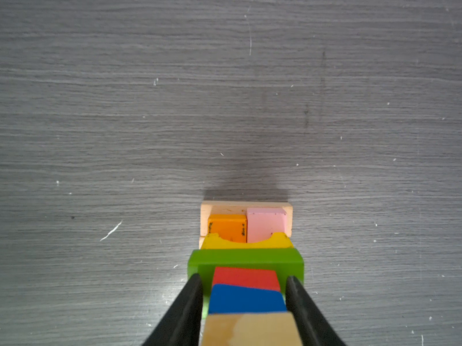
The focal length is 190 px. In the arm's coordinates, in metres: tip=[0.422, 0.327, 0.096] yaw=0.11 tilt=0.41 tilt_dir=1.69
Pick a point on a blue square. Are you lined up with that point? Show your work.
Blue square: pixel (247, 299)
Spot straight below the gripper: (244, 284)
Gap right in the image ≈ 0.002 m
Gap up in the image ≈ 0.005 m (as if seen from straight overhead; perspective puts the point's pixel below the landing spot)
Image right, in the arm's axes = (cos(yaw), sin(yaw)) = (cos(0.11), sin(0.11)) = (0.994, 0.110)
Image up, in the arm's axes = (-sin(yaw), cos(yaw)) = (-0.110, 0.994)
Move = gap right × image right + gap up × image up = 0.002 × (0.994, 0.110) + 0.005 × (-0.110, 0.994) = (0.001, 0.005) m
Goal = tip + move = (0.422, 0.327) + (0.001, 0.005) = (0.423, 0.332) m
Length of the move = √(0.001² + 0.005²) = 0.005 m
Lined up (within 0.02 m)? 0.005 < 0.02, so yes
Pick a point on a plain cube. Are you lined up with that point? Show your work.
Plain cube: pixel (251, 327)
Spot straight below the gripper: (244, 284)
Gap right in the image ≈ 0.003 m
Gap up in the image ≈ 0.005 m (as if seen from straight overhead; perspective puts the point's pixel below the landing spot)
Image right, in the arm's axes = (cos(yaw), sin(yaw)) = (cos(0.11), sin(0.11)) = (0.994, 0.110)
Image up, in the arm's axes = (-sin(yaw), cos(yaw)) = (-0.110, 0.994)
Move = gap right × image right + gap up × image up = 0.003 × (0.994, 0.110) + 0.005 × (-0.110, 0.994) = (0.002, 0.005) m
Goal = tip + move = (0.422, 0.327) + (0.002, 0.005) = (0.424, 0.332) m
Length of the move = √(0.002² + 0.005²) = 0.005 m
Lined up (within 0.02 m)? 0.005 < 0.02, so yes
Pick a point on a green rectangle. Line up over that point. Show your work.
Green rectangle: pixel (244, 257)
Spot straight below the gripper: (244, 284)
Gap right in the image ≈ 0.000 m
Gap up in the image ≈ 0.009 m
Image right, in the arm's axes = (cos(yaw), sin(yaw)) = (cos(0.11), sin(0.11)) = (0.994, 0.110)
Image up, in the arm's axes = (-sin(yaw), cos(yaw)) = (-0.110, 0.994)
Move = gap right × image right + gap up × image up = 0.000 × (0.994, 0.110) + 0.009 × (-0.110, 0.994) = (-0.001, 0.009) m
Goal = tip + move = (0.422, 0.327) + (-0.001, 0.009) = (0.421, 0.336) m
Length of the move = √((-0.001)² + 0.009²) = 0.009 m
Lined up already (within 0.02 m)? 0.009 < 0.02, so yes
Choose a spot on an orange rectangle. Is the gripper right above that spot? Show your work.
Orange rectangle: pixel (228, 228)
Spot straight below the gripper: (244, 284)
Gap right in the image ≈ -0.012 m
Gap up in the image ≈ 0.010 m
Image right, in the arm's axes = (cos(yaw), sin(yaw)) = (cos(0.11), sin(0.11)) = (0.994, 0.110)
Image up, in the arm's axes = (-sin(yaw), cos(yaw)) = (-0.110, 0.994)
Move = gap right × image right + gap up × image up = -0.012 × (0.994, 0.110) + 0.010 × (-0.110, 0.994) = (-0.013, 0.009) m
Goal = tip + move = (0.422, 0.327) + (-0.013, 0.009) = (0.409, 0.336) m
Length of the move = √((-0.013)² + 0.009²) = 0.016 m
Lined up (within 0.02 m)? 0.016 < 0.02, so yes
